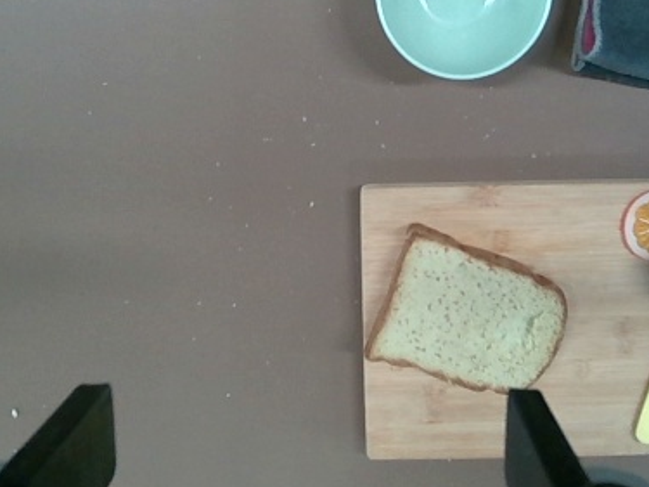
Input: Report the distance the cutting board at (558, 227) lies ahead of the fingertips along the gripper's heading. Report lengths in inches. No need to be exact.
Output: Around 14 inches to go.
Input: Looking at the gripper, is the cutting board off to its left or its right?
Output: right
